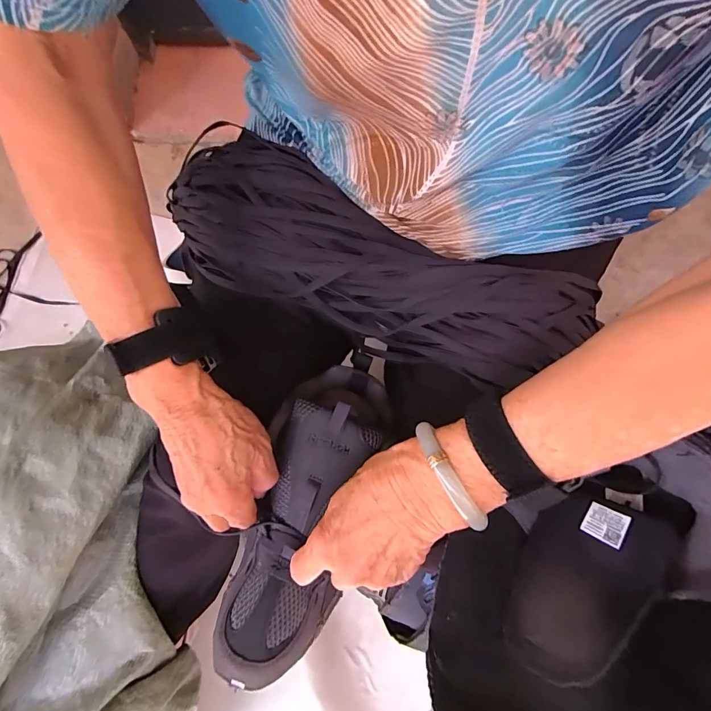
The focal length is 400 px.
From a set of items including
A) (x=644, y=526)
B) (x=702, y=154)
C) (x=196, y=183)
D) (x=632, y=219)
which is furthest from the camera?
(x=196, y=183)

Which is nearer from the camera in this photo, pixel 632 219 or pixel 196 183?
pixel 632 219

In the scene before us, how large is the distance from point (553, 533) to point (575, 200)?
0.245m

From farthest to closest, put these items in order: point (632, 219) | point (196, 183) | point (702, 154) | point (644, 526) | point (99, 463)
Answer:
point (99, 463) → point (196, 183) → point (644, 526) → point (632, 219) → point (702, 154)

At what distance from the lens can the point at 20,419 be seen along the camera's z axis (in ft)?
1.666

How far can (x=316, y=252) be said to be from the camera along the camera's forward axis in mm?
315

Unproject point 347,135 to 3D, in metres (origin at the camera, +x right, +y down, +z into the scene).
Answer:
(-0.006, -0.161, 0.292)

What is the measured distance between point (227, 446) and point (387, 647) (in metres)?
0.579

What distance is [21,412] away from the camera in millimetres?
515

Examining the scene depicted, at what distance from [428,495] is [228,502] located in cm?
13.5

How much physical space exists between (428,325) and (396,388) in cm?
8.5

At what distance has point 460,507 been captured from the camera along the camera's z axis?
0.208 m

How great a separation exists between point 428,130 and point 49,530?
0.515 m

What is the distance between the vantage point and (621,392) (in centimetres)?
16.7

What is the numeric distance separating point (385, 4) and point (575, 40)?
0.288ft

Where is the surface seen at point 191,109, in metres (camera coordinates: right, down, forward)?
(-0.311, -0.467, 0.758)

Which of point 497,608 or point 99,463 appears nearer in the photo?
point 497,608

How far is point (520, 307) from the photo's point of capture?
30.0 cm

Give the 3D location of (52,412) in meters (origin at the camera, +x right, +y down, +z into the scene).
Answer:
(-0.376, 0.070, 0.495)

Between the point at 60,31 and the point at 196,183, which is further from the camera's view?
the point at 196,183

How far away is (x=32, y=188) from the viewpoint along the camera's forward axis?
21.3 centimetres

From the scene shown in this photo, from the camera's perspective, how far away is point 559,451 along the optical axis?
183 millimetres

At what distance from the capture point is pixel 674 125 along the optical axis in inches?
8.07
